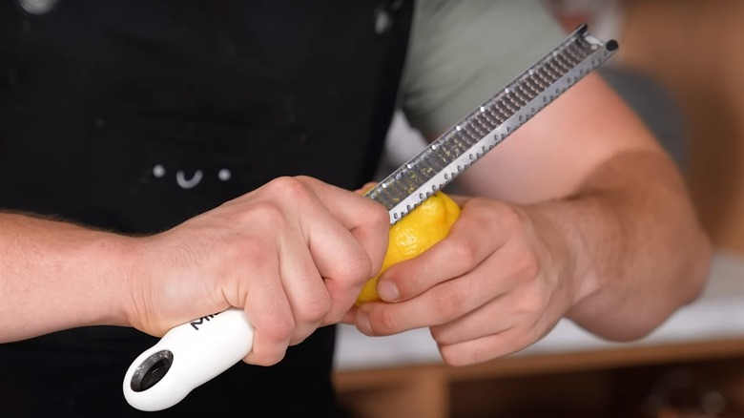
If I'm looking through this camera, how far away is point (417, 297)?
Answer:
86.6 centimeters.
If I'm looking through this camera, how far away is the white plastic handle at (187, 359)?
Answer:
74.1 centimeters.
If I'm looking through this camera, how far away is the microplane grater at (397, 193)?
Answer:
83.3 centimeters.
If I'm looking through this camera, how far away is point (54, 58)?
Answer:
100.4 centimeters.
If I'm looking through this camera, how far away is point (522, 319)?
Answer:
91.9 centimeters.
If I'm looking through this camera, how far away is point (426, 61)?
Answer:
117.8 centimeters.
